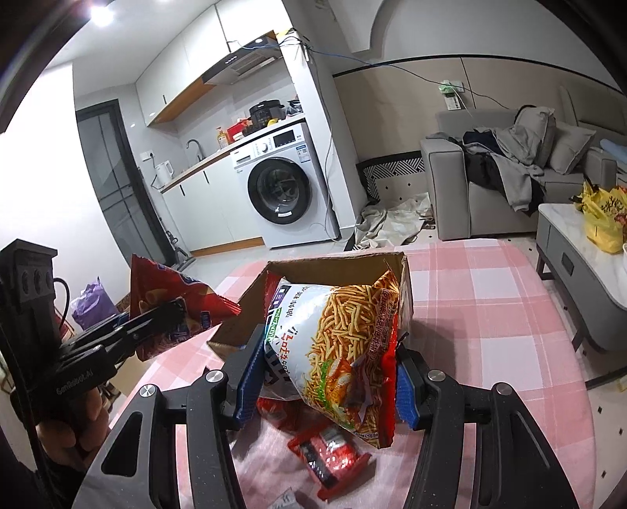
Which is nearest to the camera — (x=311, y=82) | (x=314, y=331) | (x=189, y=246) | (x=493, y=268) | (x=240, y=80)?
(x=314, y=331)

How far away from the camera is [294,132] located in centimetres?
157.2

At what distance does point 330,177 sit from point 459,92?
1396 millimetres

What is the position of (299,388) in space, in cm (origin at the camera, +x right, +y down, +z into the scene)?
(-1.0, 5.0, 9.4)

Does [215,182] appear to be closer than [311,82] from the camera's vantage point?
No

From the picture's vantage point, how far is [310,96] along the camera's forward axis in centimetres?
149.7

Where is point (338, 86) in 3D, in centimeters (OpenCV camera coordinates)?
(13.5, -167.2, 171.7)

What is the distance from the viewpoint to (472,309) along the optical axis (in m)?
0.327

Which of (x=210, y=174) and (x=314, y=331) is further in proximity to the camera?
(x=210, y=174)

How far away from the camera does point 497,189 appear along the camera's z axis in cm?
107.2

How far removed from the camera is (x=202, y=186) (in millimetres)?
2211

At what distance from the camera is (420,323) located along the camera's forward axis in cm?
34.4

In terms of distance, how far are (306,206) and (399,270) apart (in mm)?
1712

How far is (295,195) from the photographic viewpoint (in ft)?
6.420

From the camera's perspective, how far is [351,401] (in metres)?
0.084

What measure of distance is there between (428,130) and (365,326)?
222.5 centimetres

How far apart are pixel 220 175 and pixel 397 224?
170.1cm

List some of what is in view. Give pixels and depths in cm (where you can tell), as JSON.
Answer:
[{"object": "bright ceiling lamp", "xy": [102, 15]}, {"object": "washing machine", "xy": [283, 188], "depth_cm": 194.3}, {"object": "noodle snack bag", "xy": [336, 345], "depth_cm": 9.0}]
